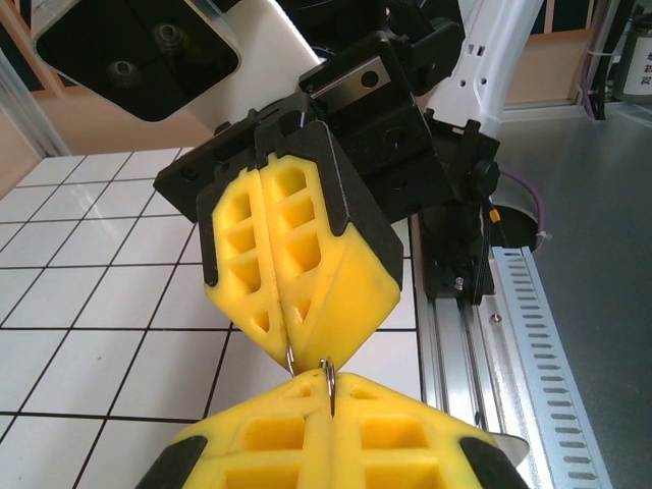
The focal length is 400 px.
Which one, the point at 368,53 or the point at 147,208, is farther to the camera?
the point at 147,208

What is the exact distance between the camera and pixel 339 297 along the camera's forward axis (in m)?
0.104

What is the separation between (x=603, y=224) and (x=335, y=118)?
0.455 meters

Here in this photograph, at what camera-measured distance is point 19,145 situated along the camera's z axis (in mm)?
786

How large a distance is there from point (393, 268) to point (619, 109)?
0.700m

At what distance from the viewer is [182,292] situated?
0.486 m

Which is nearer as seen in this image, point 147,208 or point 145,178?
point 147,208

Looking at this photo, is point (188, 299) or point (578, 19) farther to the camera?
point (578, 19)

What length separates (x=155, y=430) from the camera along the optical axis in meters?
0.370

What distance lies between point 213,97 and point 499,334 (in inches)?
13.77

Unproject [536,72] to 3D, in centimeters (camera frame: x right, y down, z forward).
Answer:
(34.7, -28.4, 65.2)

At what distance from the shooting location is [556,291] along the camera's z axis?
41.4cm

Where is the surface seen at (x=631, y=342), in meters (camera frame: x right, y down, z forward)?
(0.281, 0.088, 0.365)

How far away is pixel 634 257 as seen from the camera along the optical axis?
1.411ft

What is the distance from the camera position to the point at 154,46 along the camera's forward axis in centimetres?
11.1

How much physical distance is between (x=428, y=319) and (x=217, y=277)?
13.05 inches

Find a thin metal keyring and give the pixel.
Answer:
[329,379]

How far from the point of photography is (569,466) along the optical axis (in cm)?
30.4
